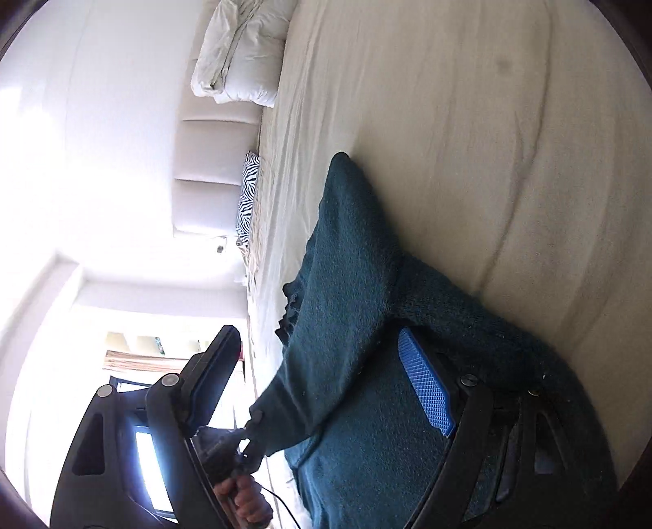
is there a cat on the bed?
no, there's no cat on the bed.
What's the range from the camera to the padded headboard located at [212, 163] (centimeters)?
167.6 cm
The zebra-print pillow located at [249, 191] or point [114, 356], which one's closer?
The zebra-print pillow located at [249, 191]
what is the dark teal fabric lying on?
the bed
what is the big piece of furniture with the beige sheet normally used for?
sleeping
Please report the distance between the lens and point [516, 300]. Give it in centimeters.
8.0 cm
